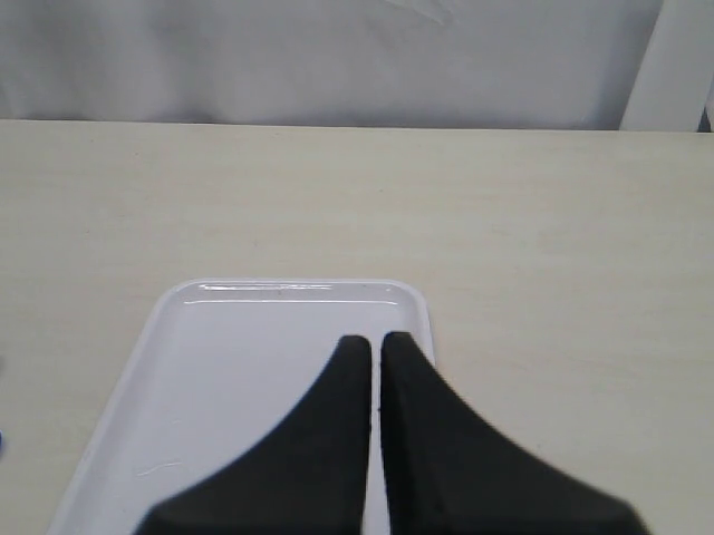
Depth estimate for the spot at pixel (248, 191), please. A rough figure will do. Tell me briefly.
Approximately 0.57 m.
For my depth test, please say which of the tray at (247, 369) and the spot at pixel (673, 204) is the farther object. Tell me briefly.
The spot at pixel (673, 204).
What is the Euclidean distance between the tray at (247, 369) and the spot at pixel (231, 337)? A rough figure will do. Tell me briefly.
The distance is about 0.04 m.
Under 0.2 m from the camera, the spot at pixel (661, 396)? Return a boolean.
false
Tell me the distance from the viewpoint to the spot at pixel (44, 314). A rough figure will do. Tell me briefly.
0.42 m, roughly.
Range to the spot at pixel (231, 337)? A rough figure will do. Tell me briefly.
0.40 m, roughly.
Is the spot at pixel (99, 290) more distant from the camera than 1 m? Return a boolean.
false
Say the depth of the spot at pixel (41, 304). A rough figure will do. Tell me briefly.
About 0.43 m.
